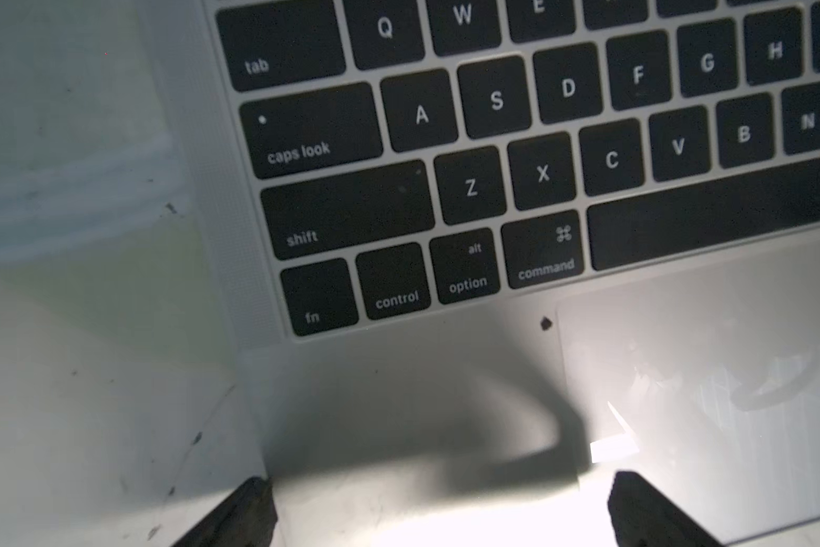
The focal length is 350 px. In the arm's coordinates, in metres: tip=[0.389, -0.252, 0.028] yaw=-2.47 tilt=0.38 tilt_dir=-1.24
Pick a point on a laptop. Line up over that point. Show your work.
Laptop: at (441, 377)
Going straight down, the gripper lands at: (440, 464)
Gap right in the image ≈ 0.000 m
Gap up in the image ≈ 0.024 m
Image right, in the arm's axes = (cos(yaw), sin(yaw)) = (cos(-2.47), sin(-2.47)) = (-0.783, -0.622)
Image up, in the arm's axes = (-sin(yaw), cos(yaw)) = (0.622, -0.783)
Move = gap right × image right + gap up × image up = 0.000 × (-0.783, -0.622) + 0.024 × (0.622, -0.783) = (0.015, -0.019) m
Goal = tip + move = (0.389, -0.252) + (0.015, -0.019) = (0.404, -0.271) m
Distance to move = √(0.015² + (-0.019)²) = 0.024 m
Already lined up (within 0.02 m)? 0.024 ≥ 0.02, so no
